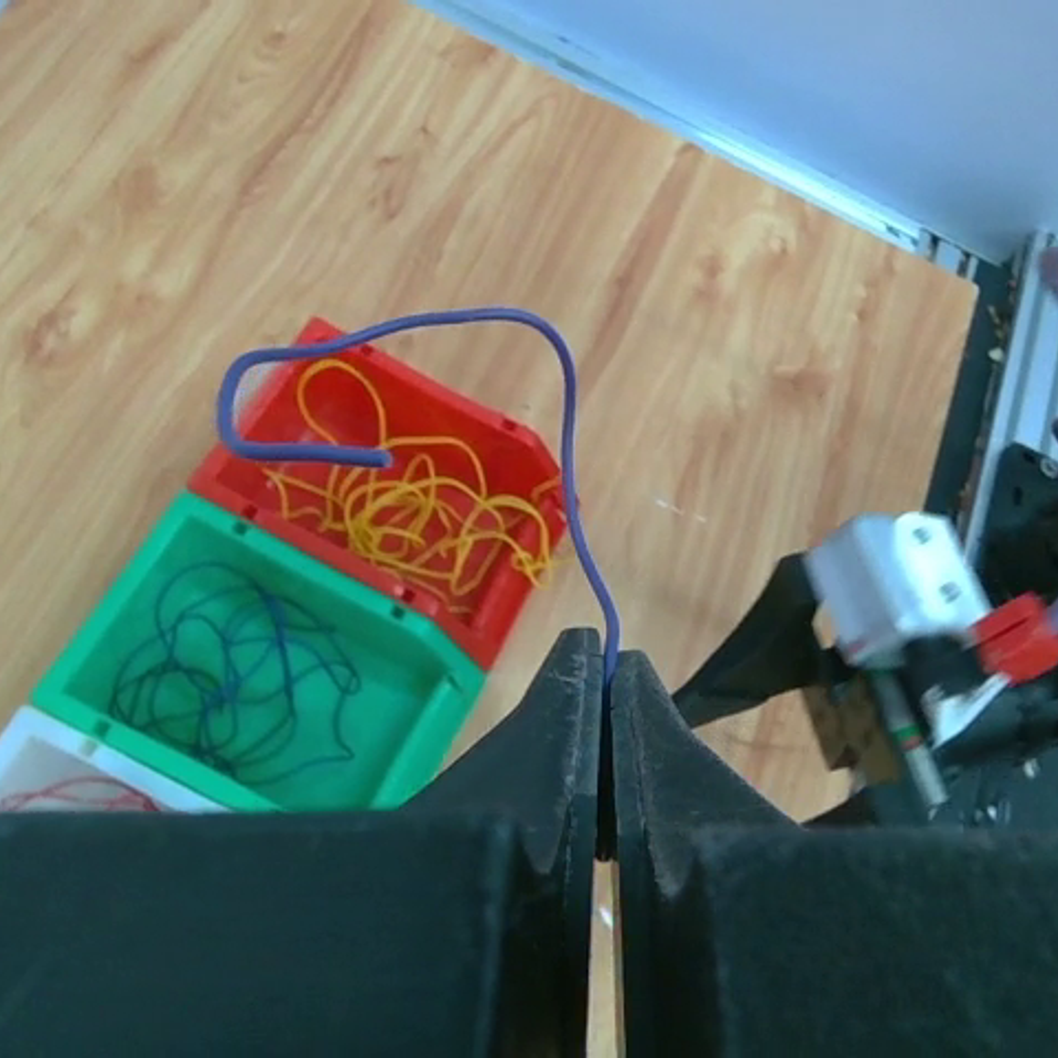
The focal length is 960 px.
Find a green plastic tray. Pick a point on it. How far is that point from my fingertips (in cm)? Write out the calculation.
Where the fingertips would meet: pixel (605, 657), depth: about 14.9 cm
Green plastic tray: pixel (402, 732), depth: about 53.2 cm
Forward = object depth - fingertip depth = 53.2 - 14.9 = 38.3 cm
Right of the fingertips: about -11.5 cm
Down from the fingertips: about 9.0 cm
Straight-line distance = sqrt(forward^2 + right^2 + down^2) = sqrt(38.3^2 + (-11.5)^2 + 9.0^2) = 41.0 cm
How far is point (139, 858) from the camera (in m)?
0.033
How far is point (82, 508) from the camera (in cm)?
53.3
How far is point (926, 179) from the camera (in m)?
0.789
